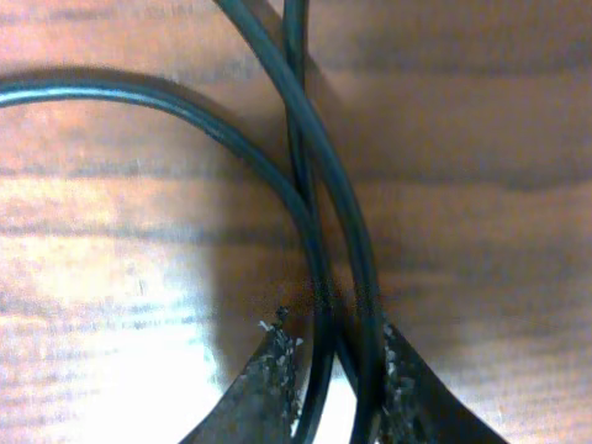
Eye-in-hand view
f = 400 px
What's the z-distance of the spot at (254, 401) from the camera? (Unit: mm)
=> 69 millimeters
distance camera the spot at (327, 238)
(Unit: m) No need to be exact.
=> 0.09 meters
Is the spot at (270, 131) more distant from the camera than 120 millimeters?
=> no
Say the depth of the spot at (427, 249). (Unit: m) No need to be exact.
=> 0.09 meters
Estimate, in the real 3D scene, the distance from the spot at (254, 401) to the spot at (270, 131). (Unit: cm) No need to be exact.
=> 6 centimeters
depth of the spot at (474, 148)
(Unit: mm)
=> 90 millimeters
